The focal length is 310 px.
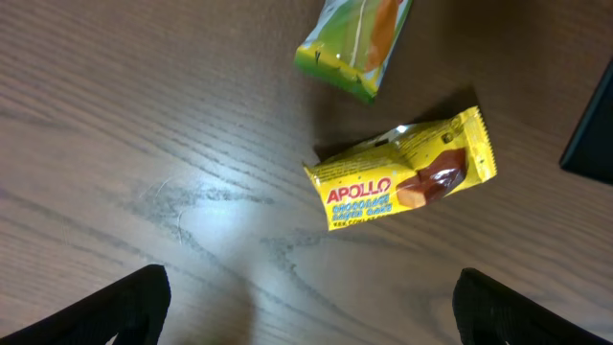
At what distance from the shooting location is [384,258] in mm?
223

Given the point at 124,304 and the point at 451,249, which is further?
the point at 451,249

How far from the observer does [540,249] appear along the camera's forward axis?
8.63 inches

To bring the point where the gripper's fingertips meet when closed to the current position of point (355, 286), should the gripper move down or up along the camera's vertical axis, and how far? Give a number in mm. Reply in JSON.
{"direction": "down", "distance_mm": 50}

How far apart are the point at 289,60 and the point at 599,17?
185mm

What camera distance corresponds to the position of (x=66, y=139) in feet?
0.681

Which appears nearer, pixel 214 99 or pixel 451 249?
pixel 214 99

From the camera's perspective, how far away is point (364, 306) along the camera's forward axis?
233 millimetres

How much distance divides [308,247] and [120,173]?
0.140 m

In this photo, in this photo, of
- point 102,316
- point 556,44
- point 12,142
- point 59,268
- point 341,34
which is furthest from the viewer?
point 59,268

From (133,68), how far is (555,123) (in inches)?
10.69

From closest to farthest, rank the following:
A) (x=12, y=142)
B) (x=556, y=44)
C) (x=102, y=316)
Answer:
(x=102, y=316) → (x=556, y=44) → (x=12, y=142)

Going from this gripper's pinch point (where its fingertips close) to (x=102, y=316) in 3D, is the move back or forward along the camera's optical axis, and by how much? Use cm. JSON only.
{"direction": "back", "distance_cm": 2.8}

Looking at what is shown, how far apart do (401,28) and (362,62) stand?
3.2cm

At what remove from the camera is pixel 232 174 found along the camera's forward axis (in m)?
0.211

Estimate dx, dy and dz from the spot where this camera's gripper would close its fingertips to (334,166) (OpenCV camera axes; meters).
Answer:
(0.016, -0.038, 0.089)

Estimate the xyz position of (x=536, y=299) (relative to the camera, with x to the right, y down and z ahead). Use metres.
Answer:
(0.170, 0.094, 0.229)

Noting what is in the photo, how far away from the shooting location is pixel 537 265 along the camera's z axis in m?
0.222

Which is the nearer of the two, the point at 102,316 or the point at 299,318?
the point at 102,316

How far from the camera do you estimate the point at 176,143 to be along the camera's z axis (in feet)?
0.677

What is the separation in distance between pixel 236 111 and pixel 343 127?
0.070 metres

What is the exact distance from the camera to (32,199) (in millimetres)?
219

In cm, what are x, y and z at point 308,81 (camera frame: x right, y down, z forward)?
(0.0, -5.7, 19.5)

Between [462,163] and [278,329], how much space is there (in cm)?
18.0

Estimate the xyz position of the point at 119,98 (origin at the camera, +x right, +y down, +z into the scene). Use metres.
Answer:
(-0.123, -0.048, 0.200)

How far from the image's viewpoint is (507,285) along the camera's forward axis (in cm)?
22.6

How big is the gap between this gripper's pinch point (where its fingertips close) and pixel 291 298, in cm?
15.1
